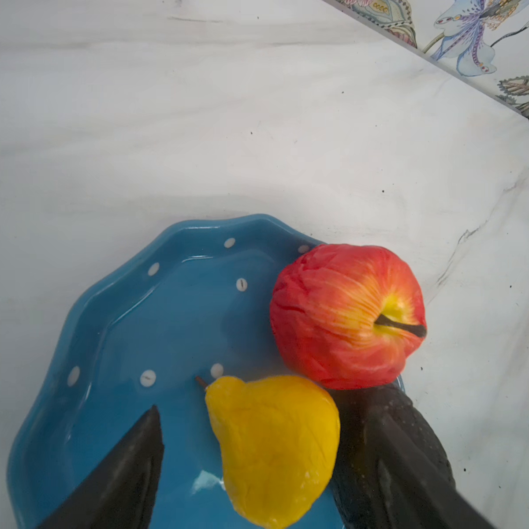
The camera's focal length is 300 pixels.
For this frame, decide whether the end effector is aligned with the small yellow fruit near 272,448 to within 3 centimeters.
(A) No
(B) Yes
B
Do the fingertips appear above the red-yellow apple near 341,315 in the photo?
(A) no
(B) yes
A
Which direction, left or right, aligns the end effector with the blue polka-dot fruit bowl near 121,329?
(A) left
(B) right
A
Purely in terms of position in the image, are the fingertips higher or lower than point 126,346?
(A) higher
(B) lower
B
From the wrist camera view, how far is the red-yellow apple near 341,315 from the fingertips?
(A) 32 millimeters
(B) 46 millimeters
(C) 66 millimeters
B
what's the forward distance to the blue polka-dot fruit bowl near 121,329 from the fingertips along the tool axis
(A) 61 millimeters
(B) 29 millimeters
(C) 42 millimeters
C
